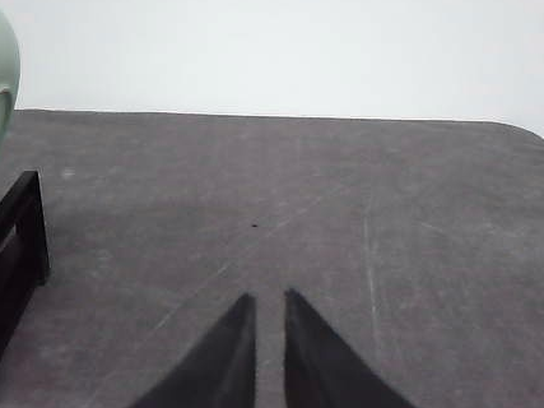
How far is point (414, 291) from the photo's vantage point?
16.04 inches

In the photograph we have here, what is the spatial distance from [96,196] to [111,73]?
259mm

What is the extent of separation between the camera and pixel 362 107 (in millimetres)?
745

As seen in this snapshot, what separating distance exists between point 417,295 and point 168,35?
453 mm

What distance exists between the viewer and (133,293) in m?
0.38

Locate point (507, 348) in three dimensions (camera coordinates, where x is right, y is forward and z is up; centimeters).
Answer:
(14.4, 35.9, -8.8)

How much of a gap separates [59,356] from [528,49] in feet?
2.14

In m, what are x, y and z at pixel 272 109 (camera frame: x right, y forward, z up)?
(0.000, 0.739, 0.123)

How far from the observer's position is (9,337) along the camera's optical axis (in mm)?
338

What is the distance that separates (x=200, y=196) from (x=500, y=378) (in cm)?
28.6

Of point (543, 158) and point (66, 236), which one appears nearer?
point (66, 236)

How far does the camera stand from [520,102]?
75.2cm

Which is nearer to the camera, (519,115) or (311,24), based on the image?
(311,24)

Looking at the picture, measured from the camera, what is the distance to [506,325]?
0.38m

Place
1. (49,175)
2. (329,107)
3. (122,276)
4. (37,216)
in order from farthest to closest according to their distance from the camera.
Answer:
(329,107) → (49,175) → (122,276) → (37,216)

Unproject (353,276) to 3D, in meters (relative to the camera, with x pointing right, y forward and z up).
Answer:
(0.059, 0.420, -0.052)

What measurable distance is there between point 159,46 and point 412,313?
46.8cm

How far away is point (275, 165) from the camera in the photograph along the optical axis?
0.60 meters

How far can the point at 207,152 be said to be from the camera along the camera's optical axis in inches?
24.13

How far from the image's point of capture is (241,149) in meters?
0.63

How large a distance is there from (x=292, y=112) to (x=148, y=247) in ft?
1.19

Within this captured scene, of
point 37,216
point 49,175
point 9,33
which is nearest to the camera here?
point 9,33

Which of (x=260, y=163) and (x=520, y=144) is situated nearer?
(x=260, y=163)
